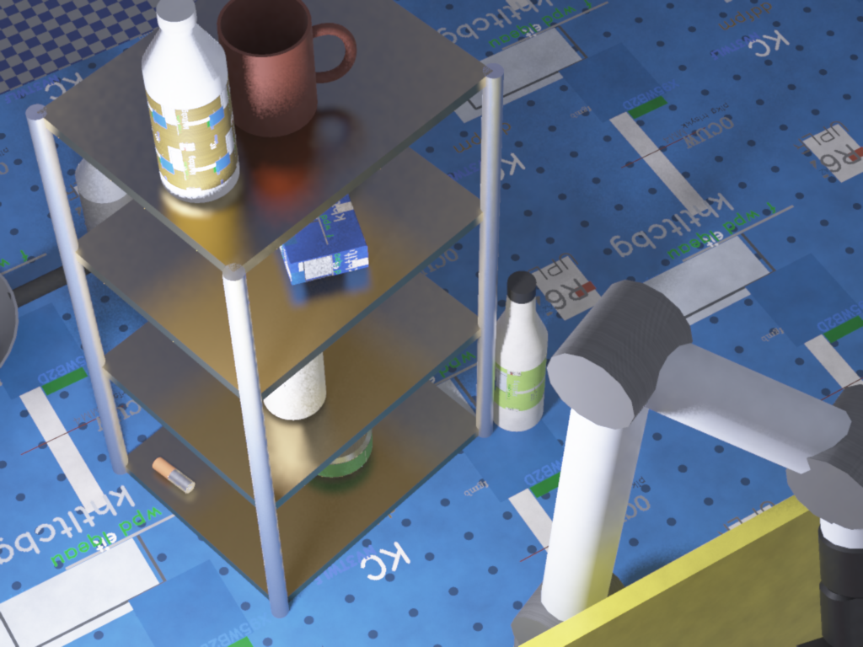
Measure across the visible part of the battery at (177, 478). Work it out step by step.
Real span ≈ 5.3 cm
Opposite edges: (154, 460), (191, 489)
Span in pixels = √((191 − 154)² + (489 − 460)²) = 47 px
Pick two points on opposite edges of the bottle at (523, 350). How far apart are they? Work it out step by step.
Real span ≈ 5.3 cm
Opposite edges: (496, 350), (546, 351)
Span in pixels = √((546 − 496)² + (351 − 350)²) = 50 px
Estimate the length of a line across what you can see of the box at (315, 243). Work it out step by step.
Real span ≈ 7.7 cm
Opposite edges: (282, 255), (361, 229)
Span in pixels = √((361 − 282)² + (255 − 229)²) = 83 px
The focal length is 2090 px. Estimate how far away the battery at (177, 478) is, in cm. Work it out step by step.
Depth = focal length × real span ÷ span in pixels = 2090 × 5.3 ÷ 47 = 235.7 cm
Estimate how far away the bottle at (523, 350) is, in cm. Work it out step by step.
Depth = focal length × real span ÷ span in pixels = 2090 × 5.3 ÷ 50 = 221.5 cm
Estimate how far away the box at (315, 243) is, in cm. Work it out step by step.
Depth = focal length × real span ÷ span in pixels = 2090 × 7.7 ÷ 83 = 193.9 cm
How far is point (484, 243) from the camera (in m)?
2.01
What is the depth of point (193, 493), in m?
2.23
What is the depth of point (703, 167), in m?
2.51
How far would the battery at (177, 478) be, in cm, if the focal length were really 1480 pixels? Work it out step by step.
Depth = focal length × real span ÷ span in pixels = 1480 × 5.3 ÷ 47 = 166.9 cm
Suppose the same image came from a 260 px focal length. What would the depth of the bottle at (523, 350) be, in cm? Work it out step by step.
Depth = focal length × real span ÷ span in pixels = 260 × 5.3 ÷ 50 = 27.6 cm
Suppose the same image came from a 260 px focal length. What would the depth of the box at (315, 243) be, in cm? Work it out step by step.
Depth = focal length × real span ÷ span in pixels = 260 × 7.7 ÷ 83 = 24.1 cm
